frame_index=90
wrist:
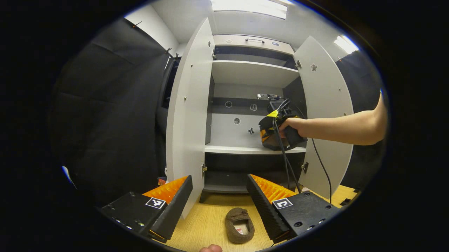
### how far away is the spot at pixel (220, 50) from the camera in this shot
It's about 62.2cm away.

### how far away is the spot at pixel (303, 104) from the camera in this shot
49.7cm from the camera.

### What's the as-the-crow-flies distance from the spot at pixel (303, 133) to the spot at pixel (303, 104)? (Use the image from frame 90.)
Looks like 34.1cm.

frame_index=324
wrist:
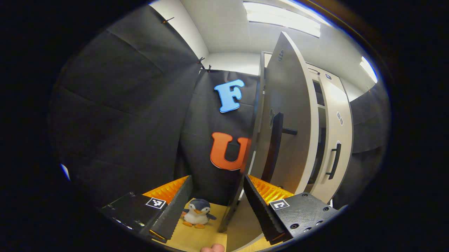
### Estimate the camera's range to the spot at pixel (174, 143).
That's 75.6cm.

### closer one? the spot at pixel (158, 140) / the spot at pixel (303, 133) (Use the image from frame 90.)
The closer one is the spot at pixel (303, 133).

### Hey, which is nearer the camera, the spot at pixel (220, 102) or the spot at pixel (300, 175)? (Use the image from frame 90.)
The spot at pixel (300, 175), it seems.

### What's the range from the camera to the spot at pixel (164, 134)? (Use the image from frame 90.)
The spot at pixel (164, 134) sits about 87.0cm away.

